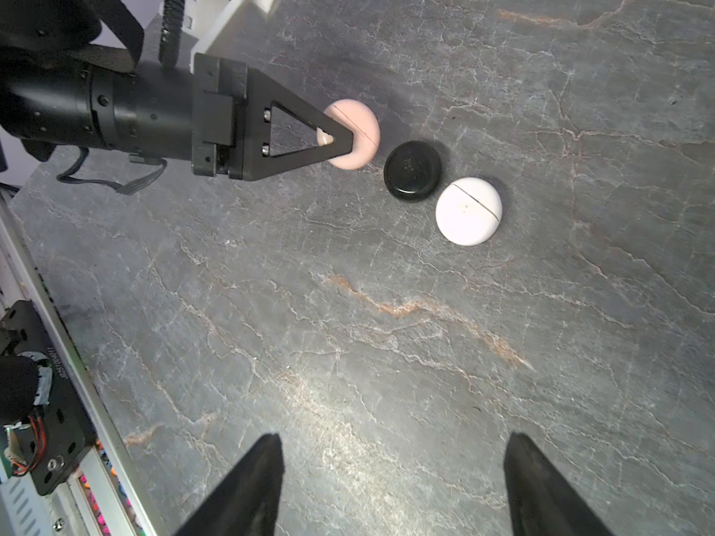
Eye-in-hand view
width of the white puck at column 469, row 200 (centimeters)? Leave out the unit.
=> 4.9
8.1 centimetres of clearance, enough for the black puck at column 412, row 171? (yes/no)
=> Yes
